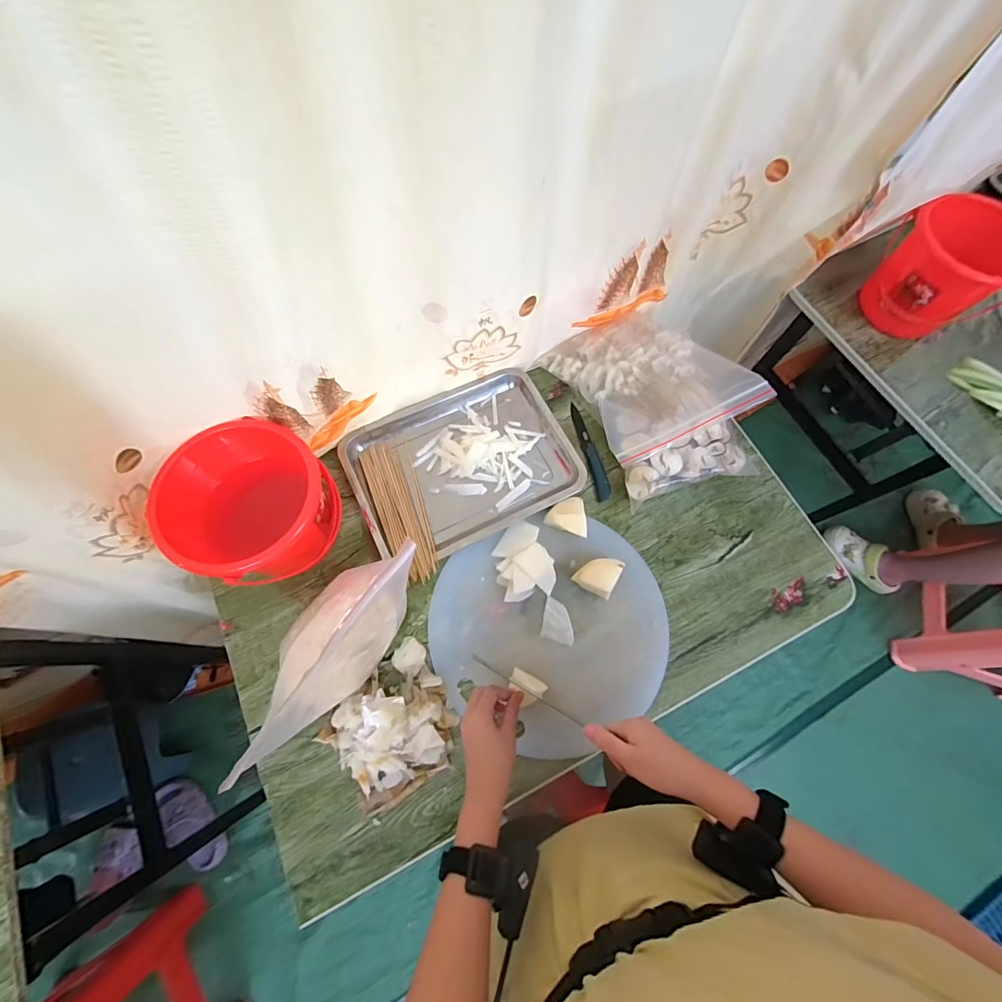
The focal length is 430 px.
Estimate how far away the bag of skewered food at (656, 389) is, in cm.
72.2
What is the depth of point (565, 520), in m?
0.66
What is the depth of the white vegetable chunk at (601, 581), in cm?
65.1
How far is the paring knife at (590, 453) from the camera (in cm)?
74.5
